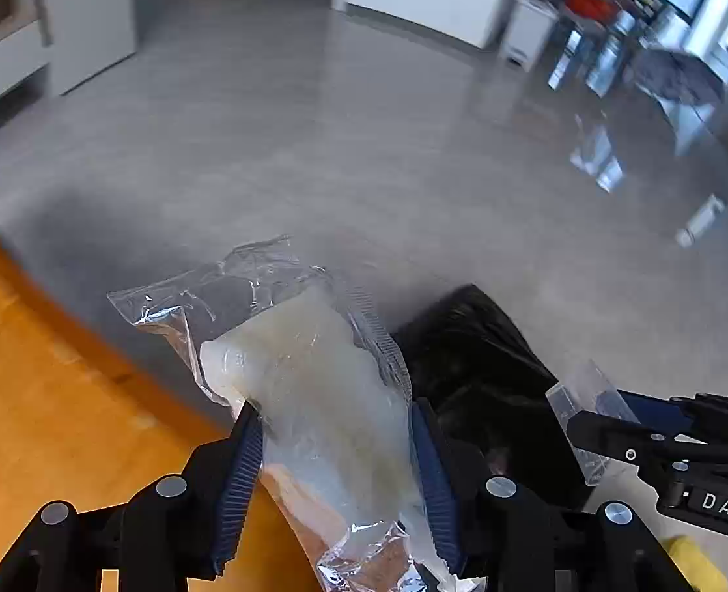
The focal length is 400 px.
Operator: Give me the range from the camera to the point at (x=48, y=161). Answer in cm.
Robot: 84.3 cm
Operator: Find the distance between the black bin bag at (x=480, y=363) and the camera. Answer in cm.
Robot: 51.3 cm
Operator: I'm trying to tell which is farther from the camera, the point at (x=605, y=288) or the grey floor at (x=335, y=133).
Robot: the grey floor at (x=335, y=133)
